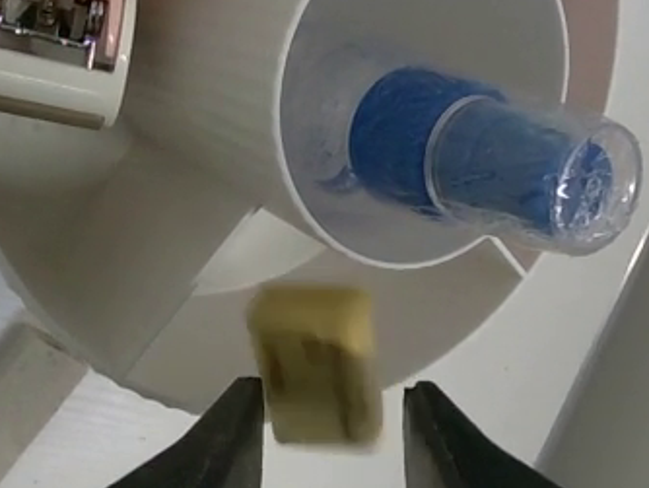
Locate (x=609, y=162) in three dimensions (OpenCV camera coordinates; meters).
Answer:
(0.037, -0.010, 0.098)

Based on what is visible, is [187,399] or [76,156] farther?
[76,156]

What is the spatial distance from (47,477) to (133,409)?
3.4 cm

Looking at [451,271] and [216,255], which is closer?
[216,255]

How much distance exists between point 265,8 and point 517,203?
4.9 cm

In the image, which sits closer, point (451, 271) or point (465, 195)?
point (465, 195)

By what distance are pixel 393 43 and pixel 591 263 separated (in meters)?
0.260

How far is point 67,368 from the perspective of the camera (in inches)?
9.08

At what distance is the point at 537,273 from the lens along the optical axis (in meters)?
0.341

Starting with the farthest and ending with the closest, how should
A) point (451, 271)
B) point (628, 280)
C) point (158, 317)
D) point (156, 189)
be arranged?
1. point (628, 280)
2. point (451, 271)
3. point (156, 189)
4. point (158, 317)

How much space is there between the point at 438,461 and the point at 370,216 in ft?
0.144

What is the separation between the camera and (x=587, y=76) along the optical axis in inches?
7.26

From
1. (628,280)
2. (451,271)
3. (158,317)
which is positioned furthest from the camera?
(628,280)

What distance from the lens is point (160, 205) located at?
16.7 centimetres

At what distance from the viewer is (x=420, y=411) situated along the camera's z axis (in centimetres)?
12.4

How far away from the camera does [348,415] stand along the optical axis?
0.462 feet

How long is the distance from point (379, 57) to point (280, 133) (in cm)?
2.0

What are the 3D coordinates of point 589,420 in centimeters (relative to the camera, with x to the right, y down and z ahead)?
(15.7, 10.4, 44.2)

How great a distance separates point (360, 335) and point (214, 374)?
38 millimetres

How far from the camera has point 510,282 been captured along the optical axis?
186 mm

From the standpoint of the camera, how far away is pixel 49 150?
205mm

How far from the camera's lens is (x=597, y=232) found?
98 millimetres

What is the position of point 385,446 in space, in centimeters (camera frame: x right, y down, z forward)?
(2.6, 8.7, 32.5)
